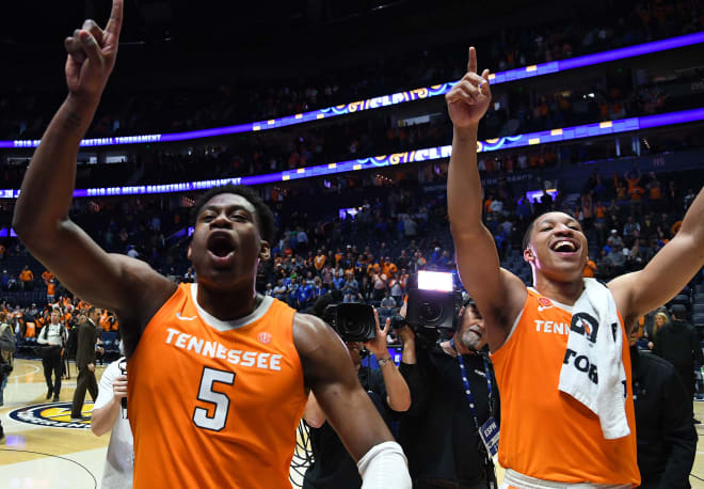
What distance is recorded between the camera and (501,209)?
59.7 ft

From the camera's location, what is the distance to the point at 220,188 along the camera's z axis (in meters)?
2.12

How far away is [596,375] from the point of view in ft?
7.20

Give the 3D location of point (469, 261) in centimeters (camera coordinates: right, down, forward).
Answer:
(46, 6, 228)

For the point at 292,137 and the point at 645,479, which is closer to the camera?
the point at 645,479

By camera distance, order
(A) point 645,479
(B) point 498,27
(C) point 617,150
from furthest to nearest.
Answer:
(B) point 498,27, (C) point 617,150, (A) point 645,479

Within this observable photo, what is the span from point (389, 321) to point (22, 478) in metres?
4.80

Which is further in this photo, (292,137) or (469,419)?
(292,137)

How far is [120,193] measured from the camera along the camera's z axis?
30.9 meters

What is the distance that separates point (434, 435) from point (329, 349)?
4.79 ft

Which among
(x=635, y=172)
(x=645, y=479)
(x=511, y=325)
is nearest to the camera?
(x=511, y=325)

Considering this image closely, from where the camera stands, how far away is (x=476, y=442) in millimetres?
2996

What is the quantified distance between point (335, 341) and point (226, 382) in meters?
0.36

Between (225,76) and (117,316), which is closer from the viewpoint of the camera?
(117,316)

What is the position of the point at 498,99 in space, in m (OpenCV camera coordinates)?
(6.41, -6.31, 25.73)

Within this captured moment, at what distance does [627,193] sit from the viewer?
57.3 ft

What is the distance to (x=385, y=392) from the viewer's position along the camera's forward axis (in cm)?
307

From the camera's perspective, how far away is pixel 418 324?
2912 mm

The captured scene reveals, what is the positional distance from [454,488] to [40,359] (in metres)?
19.2

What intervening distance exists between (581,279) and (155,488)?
1.86 meters

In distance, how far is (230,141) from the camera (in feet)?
107

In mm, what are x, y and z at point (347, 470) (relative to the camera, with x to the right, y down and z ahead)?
(-23, 1058, 2762)

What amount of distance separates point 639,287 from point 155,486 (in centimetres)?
203
